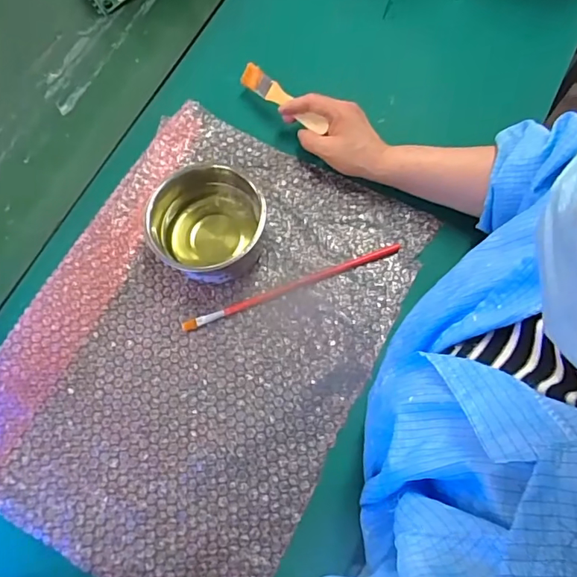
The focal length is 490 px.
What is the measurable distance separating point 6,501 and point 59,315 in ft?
0.618

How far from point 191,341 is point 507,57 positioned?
53.1 centimetres

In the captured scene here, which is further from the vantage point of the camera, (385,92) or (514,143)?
(385,92)

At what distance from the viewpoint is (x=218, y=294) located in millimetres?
540

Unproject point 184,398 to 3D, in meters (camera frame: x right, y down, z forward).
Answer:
(-0.108, 0.114, 0.507)

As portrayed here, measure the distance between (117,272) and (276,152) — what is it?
0.768 ft

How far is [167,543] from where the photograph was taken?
46.3cm

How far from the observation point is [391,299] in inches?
20.80

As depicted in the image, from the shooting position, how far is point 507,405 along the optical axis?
230mm

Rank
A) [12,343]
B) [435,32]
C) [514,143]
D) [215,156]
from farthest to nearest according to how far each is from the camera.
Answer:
[435,32] → [215,156] → [12,343] → [514,143]

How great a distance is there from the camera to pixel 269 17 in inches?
26.26

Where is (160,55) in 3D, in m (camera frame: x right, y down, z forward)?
(-0.171, -0.312, 0.655)

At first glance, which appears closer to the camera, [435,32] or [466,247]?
[466,247]

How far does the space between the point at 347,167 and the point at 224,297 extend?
0.651ft

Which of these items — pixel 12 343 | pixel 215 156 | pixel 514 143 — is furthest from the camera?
pixel 215 156

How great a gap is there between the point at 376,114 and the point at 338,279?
226 millimetres

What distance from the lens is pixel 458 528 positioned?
0.688 ft

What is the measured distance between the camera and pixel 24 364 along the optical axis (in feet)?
1.697

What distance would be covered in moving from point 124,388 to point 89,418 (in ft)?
0.149

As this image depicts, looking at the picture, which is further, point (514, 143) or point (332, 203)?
point (332, 203)

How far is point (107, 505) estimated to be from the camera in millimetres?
477

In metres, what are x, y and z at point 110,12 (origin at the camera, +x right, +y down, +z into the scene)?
(-0.244, -0.379, 0.671)

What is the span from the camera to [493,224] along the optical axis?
48.1 centimetres
